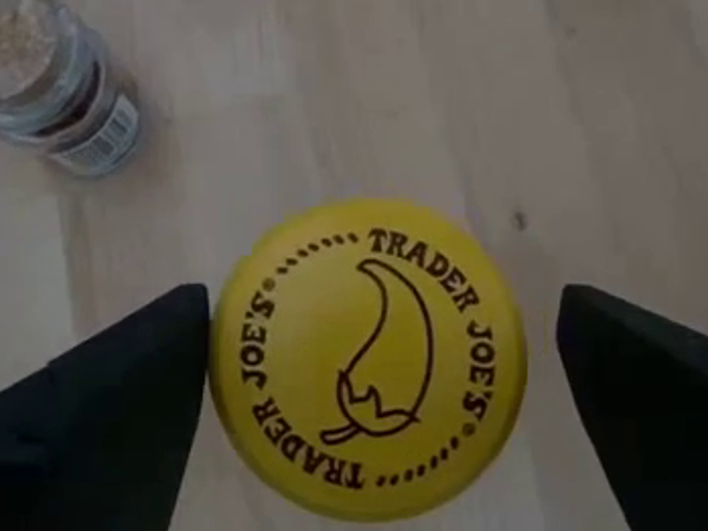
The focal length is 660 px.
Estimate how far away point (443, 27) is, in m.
0.22
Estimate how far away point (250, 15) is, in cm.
22.4
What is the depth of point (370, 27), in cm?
22.1
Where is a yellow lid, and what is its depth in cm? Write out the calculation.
Pixel: (368, 355)
Edges: (368, 199), (368, 519)
Apparent size = 519 − 199 = 320 px
Physical size ≈ 4.2 cm
Distance from the camera = focal length × physical size ÷ apparent size = 660 × 4.2 ÷ 320 = 8.7 cm
